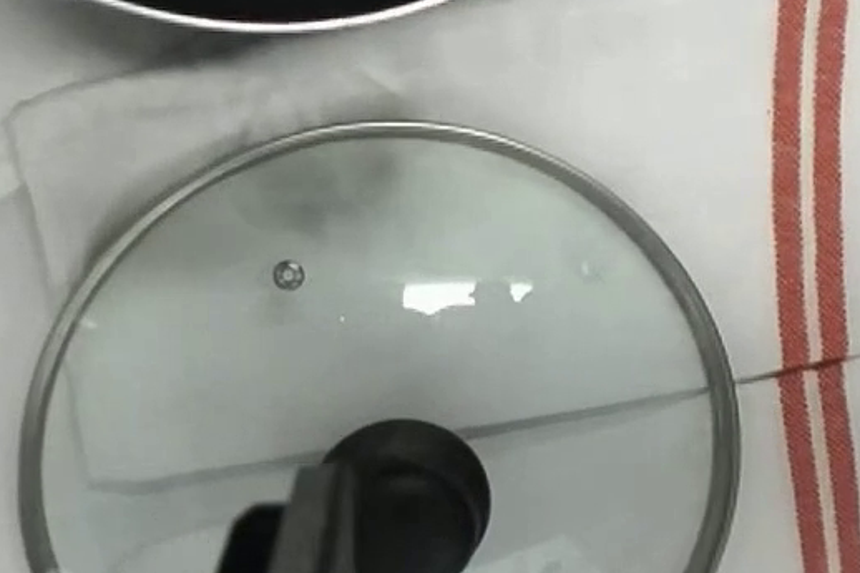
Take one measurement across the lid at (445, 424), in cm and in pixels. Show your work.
Actual span: about 24.3 cm
Opposite edges: (43, 360), (736, 471)
Span in pixels = sqrt((736 - 43)^2 + (471 - 360)^2) = 702 px
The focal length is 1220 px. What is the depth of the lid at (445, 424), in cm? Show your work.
Depth = focal length * actual span / span in pixels = 1220 * 24.3 / 702 = 42.2 cm
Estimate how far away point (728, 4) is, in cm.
40.8
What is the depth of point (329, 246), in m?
0.409
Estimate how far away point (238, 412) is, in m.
0.418
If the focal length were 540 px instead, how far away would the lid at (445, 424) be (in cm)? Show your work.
Depth = focal length * actual span / span in pixels = 540 * 24.3 / 702 = 18.7 cm
